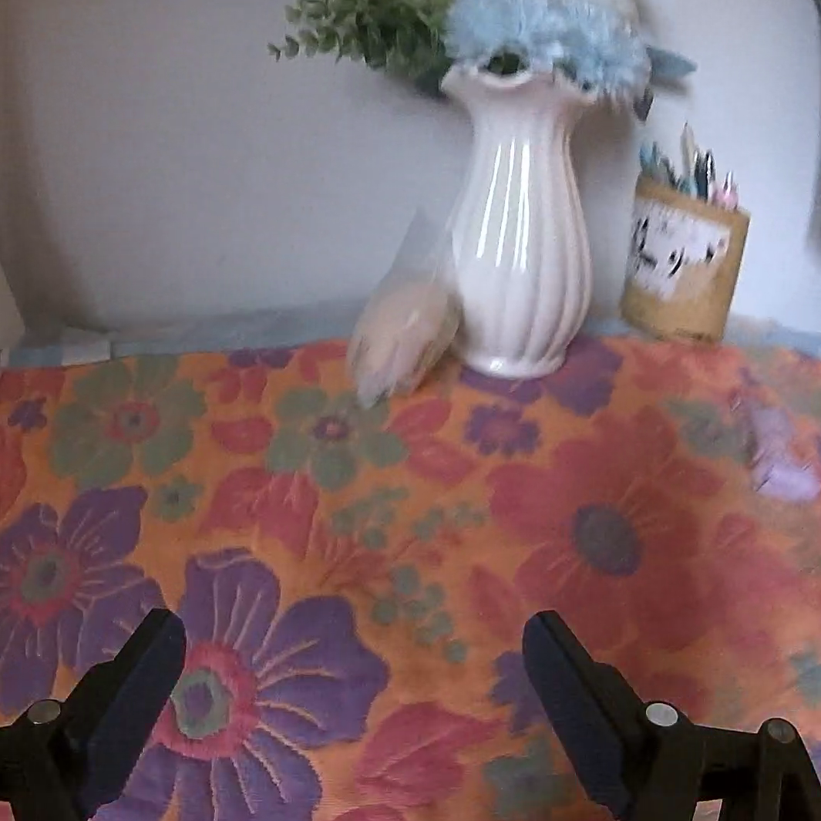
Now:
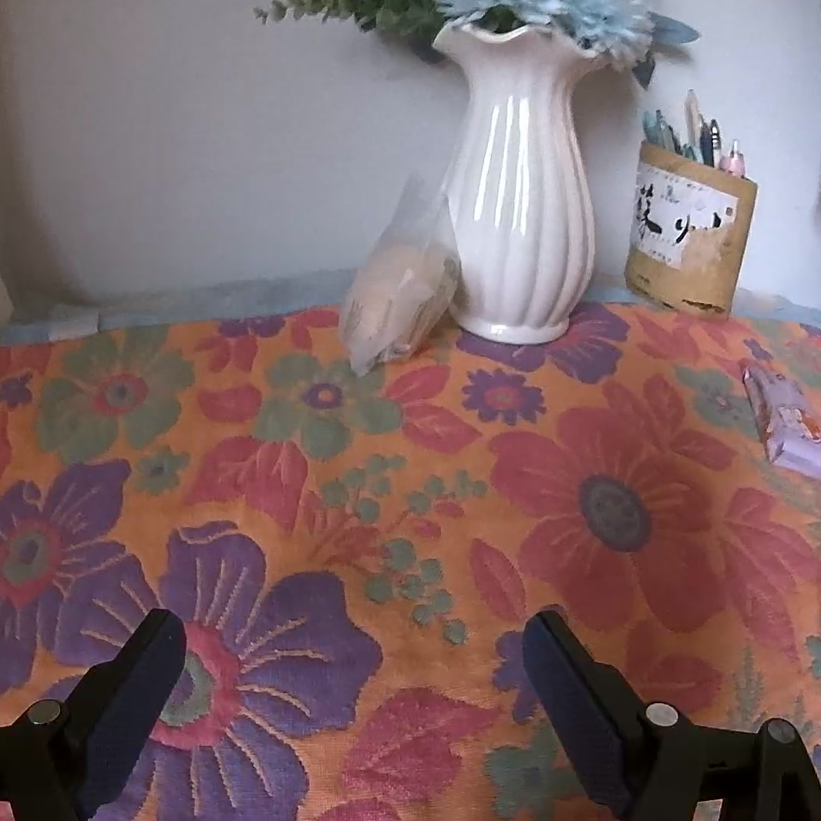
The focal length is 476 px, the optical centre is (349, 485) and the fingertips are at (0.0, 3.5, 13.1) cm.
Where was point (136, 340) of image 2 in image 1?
[148, 368]
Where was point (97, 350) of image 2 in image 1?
[110, 377]
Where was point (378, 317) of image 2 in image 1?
[384, 355]
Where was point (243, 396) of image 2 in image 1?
[254, 427]
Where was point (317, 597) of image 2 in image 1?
[329, 619]
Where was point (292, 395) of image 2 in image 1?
[302, 427]
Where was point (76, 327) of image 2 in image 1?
[89, 353]
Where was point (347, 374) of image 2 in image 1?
[352, 407]
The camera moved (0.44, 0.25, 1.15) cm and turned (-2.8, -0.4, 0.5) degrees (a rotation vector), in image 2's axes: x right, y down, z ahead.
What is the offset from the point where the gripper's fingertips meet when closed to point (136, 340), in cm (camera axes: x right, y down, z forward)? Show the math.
Match in image 1: (148, 368)
Lens distortion: too large to triangulate
Depth by eye: about 25.5 cm
Right of the camera: about -12.7 cm
Down from the camera: about -8.7 cm
From the fingertips = (right, down, depth) - fingertips = (-12.7, -8.7, 25.5) - (0.0, 3.5, 13.1) = (-12.7, -12.2, 12.4) cm
Between the fingers? no
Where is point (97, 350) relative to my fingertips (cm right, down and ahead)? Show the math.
Match in image 1: (110, 377)
Lens distortion: too large to triangulate
Depth by eye: about 24.7 cm
Right of the camera: about -15.0 cm
Down from the camera: about -8.1 cm
From the fingertips = (right, down, depth) - fingertips = (-15.0, -8.1, 24.7) - (0.0, 3.5, 13.1) = (-15.0, -11.6, 11.6) cm
Between the fingers? no
